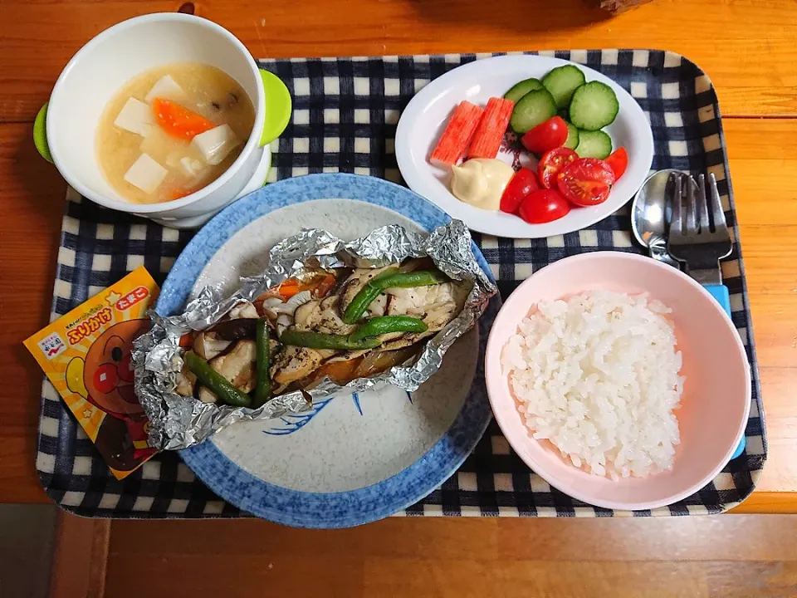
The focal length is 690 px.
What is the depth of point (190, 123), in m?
0.328
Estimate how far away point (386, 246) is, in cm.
31.8
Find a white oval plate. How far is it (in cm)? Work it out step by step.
Pixel: (478, 92)
Edges: (398, 129), (652, 159)
Apparent size = sqrt((652 - 398)^2 + (159 - 129)^2) = 256 px
Actual size ≈ 13.4 cm
Distance from the camera = focal length * actual size / apparent size = 690 * 13.4 / 256 = 36.1 cm
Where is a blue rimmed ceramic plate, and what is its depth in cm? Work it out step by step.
Pixel: (338, 428)
Edges: (288, 179), (368, 521)
Apparent size = sqrt((368 - 288)^2 + (521 - 179)^2) = 351 px
Actual size ≈ 16.6 cm
Distance from the camera = focal length * actual size / apparent size = 690 * 16.6 / 351 = 32.6 cm
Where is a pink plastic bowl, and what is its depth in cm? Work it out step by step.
Pixel: (699, 396)
Edges: (527, 279), (724, 463)
Apparent size = sqrt((724 - 527)^2 + (463 - 279)^2) = 270 px
Actual size ≈ 12.0 cm
Distance from the camera = focal length * actual size / apparent size = 690 * 12.0 / 270 = 30.7 cm
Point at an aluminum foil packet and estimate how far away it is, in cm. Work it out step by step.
Pixel: (285, 265)
Edges: (138, 394), (471, 255)
Apparent size = sqrt((471 - 138)^2 + (394 - 255)^2) = 361 px
Actual size ≈ 16.5 cm
Distance from the camera = focal length * actual size / apparent size = 690 * 16.5 / 361 = 31.5 cm
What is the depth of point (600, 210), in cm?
34.3
